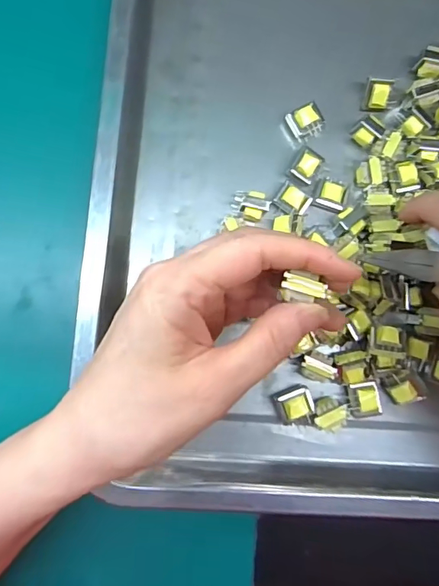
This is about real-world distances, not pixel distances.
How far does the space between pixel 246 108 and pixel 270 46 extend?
45 millimetres

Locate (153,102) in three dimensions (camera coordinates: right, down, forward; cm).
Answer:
(-4.0, -11.8, 27.9)

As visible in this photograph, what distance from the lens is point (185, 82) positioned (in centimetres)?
28.4

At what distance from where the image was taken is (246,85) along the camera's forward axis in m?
0.29

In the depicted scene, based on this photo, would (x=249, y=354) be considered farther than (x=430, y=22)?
No

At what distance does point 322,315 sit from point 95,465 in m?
0.10

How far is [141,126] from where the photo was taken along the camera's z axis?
0.28m

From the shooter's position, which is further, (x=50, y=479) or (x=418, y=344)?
(x=418, y=344)

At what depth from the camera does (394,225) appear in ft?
0.89

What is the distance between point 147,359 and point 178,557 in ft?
0.55

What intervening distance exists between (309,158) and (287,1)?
112 millimetres

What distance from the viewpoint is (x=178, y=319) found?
18.1 centimetres

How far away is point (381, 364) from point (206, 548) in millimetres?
146

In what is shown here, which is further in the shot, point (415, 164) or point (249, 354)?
point (415, 164)

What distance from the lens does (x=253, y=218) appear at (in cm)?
27.3

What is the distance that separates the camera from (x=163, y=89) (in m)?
0.28

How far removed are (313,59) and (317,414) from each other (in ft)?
0.72

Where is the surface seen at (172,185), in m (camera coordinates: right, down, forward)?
(-0.028, -0.067, 0.282)

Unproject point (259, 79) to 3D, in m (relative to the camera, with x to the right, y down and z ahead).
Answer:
(0.026, -0.139, 0.287)

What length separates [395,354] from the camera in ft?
0.86

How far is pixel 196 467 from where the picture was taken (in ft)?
0.91
